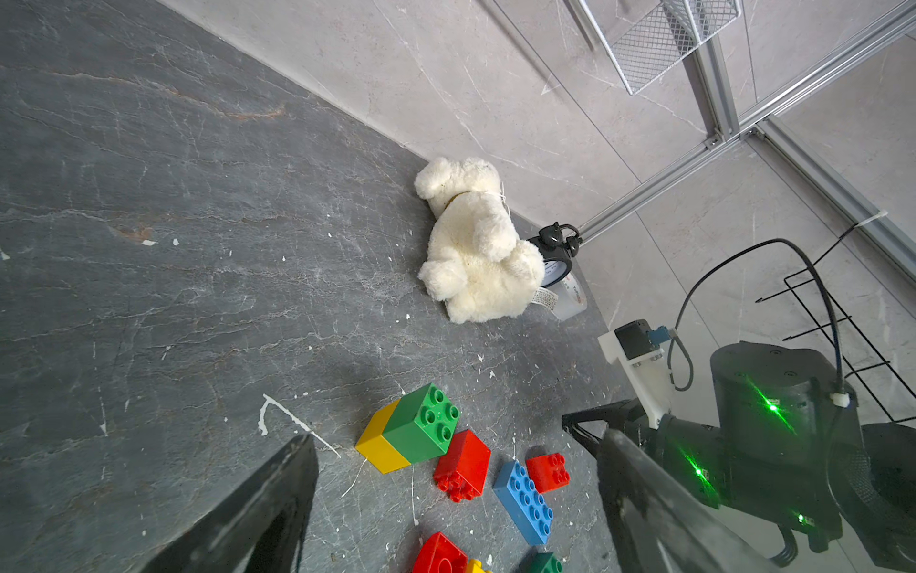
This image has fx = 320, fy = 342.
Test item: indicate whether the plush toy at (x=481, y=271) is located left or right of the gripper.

With respect to the fingers, the plush toy at (x=481, y=271) is located on the right.

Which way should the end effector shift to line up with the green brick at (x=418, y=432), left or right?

To center on the green brick at (x=418, y=432), the arm must translate left.

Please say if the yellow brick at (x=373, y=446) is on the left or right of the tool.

The yellow brick at (x=373, y=446) is positioned to the gripper's left.

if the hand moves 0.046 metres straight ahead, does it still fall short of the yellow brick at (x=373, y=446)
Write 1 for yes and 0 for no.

1

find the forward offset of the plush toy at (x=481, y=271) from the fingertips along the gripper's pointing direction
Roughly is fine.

The forward distance from the fingertips along the tool axis to the plush toy at (x=481, y=271) is 0.29 metres.

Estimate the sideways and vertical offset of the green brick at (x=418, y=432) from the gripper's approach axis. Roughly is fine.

In the gripper's frame, pointing the fingers straight at the green brick at (x=418, y=432) calls for a shift of 0.03 metres to the left and 0.10 metres down.

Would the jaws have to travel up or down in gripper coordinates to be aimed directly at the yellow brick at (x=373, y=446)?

In the gripper's own frame, pointing straight at the yellow brick at (x=373, y=446) requires the gripper to move down.

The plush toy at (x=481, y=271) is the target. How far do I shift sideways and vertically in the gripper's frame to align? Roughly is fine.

To line the gripper up with the plush toy at (x=481, y=271) in its own frame, it should move 0.03 metres to the right and 0.09 metres down.

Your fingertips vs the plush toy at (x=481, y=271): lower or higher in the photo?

In the photo, the fingertips appear lower than the plush toy at (x=481, y=271).

